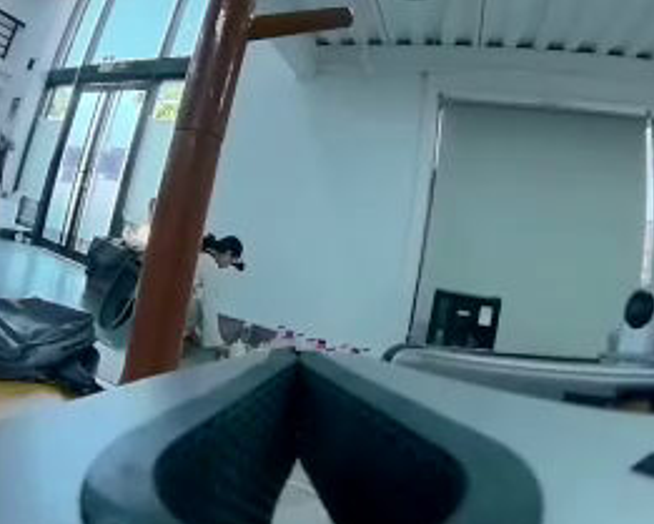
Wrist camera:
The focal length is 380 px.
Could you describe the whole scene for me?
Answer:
This is a bright indoor space with white walls, tall dark-framed windows and a large pale panel or blind on the right. A glossy reddish-brown pole rises at an angle on the left, with a person in a dark cap leaning down behind it and a dark bag nearby. The gripper's dark textured fingers fill the bottom of the view.
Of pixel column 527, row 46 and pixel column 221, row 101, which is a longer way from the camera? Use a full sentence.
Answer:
For pixel column 527, row 46 versus pixel column 221, row 101, the deeper object is pixel column 527, row 46.
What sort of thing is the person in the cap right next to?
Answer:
A reddish-brown pole
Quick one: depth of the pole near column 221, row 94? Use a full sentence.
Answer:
Looking through the camera, the pole near column 221, row 94 is about 0.21 meters away.
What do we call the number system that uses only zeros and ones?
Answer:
Binary
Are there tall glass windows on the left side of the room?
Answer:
Yes, there are tall windows with dark frames on the left.
